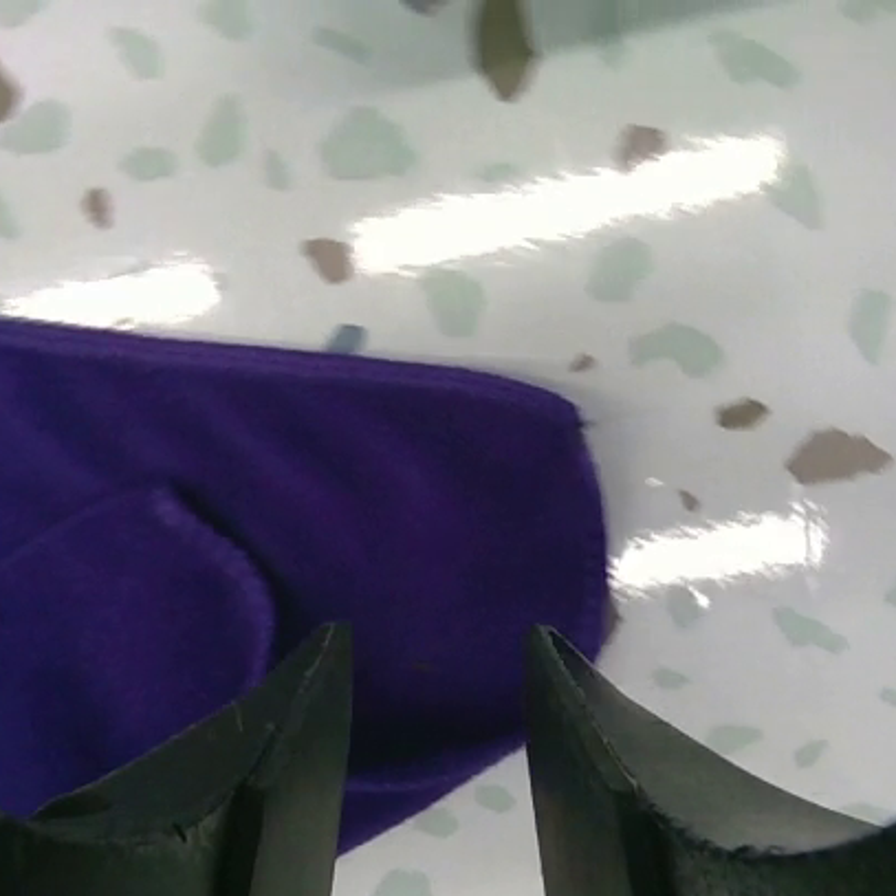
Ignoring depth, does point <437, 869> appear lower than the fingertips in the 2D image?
yes
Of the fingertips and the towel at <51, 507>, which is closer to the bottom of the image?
the fingertips
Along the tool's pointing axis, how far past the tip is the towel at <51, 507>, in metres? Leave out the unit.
0.053
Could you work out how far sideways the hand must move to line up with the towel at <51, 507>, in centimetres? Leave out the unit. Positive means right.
-9.0
